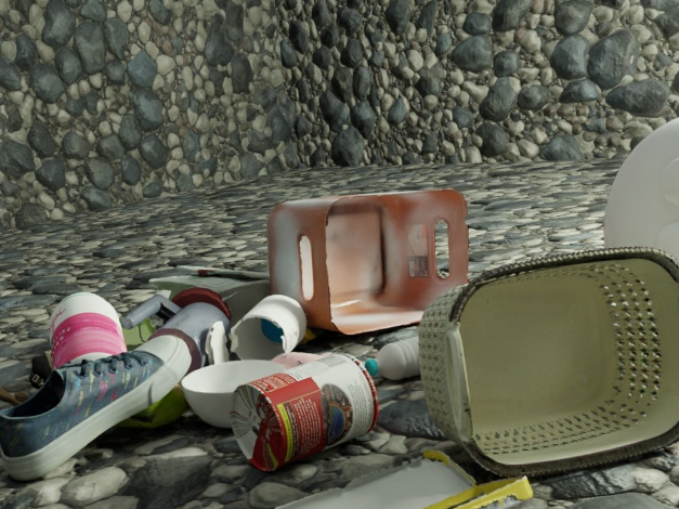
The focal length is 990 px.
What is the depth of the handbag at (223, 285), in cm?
148.6
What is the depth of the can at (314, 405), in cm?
95.6
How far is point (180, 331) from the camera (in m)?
1.225
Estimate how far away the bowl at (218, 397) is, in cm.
107.9
